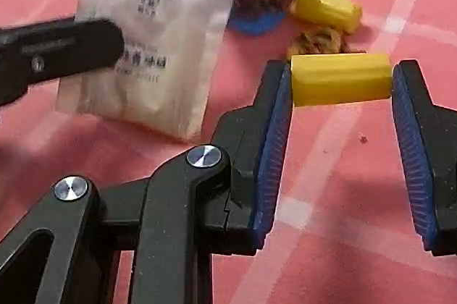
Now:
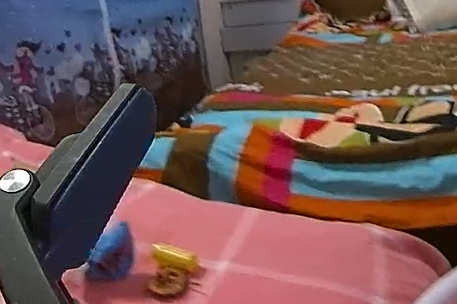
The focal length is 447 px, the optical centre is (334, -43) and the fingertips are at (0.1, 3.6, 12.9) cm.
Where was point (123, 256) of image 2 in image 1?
[269, 6]
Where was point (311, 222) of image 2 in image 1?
out of view
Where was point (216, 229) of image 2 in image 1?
out of view
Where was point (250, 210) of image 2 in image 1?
out of view
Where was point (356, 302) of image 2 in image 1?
out of view
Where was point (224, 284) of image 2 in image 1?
[399, 53]
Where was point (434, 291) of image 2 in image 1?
out of view
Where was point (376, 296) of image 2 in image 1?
out of view
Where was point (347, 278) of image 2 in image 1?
out of view
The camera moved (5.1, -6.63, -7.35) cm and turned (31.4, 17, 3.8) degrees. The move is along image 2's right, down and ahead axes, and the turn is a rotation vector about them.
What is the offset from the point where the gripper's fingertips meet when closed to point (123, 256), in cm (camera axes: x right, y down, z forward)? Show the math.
Same point in image 1: (269, 6)
Lens distortion: too large to triangulate
Depth ≈ 20.9 cm
Right of the camera ≈ -13.2 cm
Down from the camera ≈ 18.7 cm
From the fingertips = (right, down, depth) - fingertips = (-13.2, 18.7, 20.9) - (0.1, 3.6, 12.9) = (-13.3, 15.1, 8.0) cm
Between the fingers? no
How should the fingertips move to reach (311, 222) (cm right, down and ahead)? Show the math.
Same point in image 1: out of view, so can't triangulate
Depth ≈ 31.2 cm
Right of the camera ≈ -1.8 cm
Down from the camera ≈ 21.2 cm
From the fingertips = (right, down, depth) - fingertips = (-1.8, 21.2, 31.2) - (0.1, 3.6, 12.9) = (-1.9, 17.6, 18.3) cm
Between the fingers? no
